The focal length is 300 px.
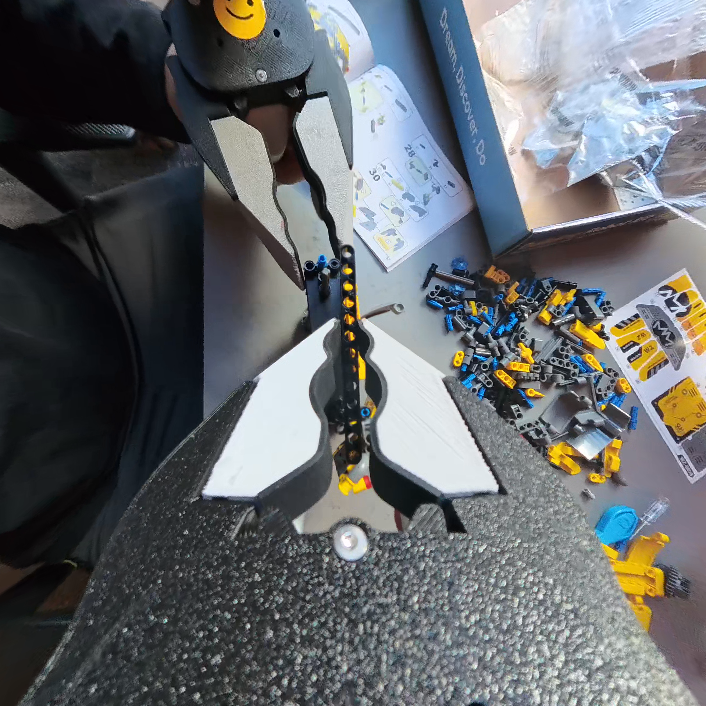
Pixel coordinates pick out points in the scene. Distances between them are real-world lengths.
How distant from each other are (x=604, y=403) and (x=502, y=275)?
0.548ft

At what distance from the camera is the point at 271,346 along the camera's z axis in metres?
0.282

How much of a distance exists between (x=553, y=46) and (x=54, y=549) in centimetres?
74.2

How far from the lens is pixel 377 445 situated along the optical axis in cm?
7.5

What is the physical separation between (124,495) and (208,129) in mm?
375

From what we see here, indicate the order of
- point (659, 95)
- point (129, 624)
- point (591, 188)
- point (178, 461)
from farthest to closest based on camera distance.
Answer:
point (591, 188), point (659, 95), point (178, 461), point (129, 624)

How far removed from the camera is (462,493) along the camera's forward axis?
0.064 meters

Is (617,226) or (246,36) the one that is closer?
(246,36)

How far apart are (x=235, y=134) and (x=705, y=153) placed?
0.370 m

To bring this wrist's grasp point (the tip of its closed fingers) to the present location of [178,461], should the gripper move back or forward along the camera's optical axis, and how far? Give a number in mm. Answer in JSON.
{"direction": "back", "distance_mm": 83}

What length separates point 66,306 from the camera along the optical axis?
0.289 metres

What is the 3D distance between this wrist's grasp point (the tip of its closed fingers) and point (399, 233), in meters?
0.189

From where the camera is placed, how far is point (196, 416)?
1.235ft

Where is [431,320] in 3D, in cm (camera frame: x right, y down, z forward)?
(7.9, -3.2, 29.8)

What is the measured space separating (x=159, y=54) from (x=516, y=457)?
0.333 m

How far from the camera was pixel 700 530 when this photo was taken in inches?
11.89

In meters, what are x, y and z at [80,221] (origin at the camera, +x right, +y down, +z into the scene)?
(-0.331, -0.160, 0.360)

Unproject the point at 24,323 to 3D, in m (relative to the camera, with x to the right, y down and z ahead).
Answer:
(-0.277, -0.025, 0.250)

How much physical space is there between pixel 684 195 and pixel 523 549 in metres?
0.365

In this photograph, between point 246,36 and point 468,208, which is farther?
point 468,208

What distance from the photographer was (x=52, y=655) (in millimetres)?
276

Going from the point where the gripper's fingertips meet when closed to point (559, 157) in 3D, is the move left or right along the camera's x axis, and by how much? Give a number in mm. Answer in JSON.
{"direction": "right", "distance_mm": 199}

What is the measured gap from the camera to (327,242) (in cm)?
29.5

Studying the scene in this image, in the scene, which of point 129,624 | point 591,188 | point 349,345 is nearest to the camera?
point 129,624

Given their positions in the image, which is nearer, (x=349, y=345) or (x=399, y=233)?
(x=349, y=345)

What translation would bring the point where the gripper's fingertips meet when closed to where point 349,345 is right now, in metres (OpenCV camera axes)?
(-0.001, 0.011, -0.015)

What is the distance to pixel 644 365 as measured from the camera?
0.312 m
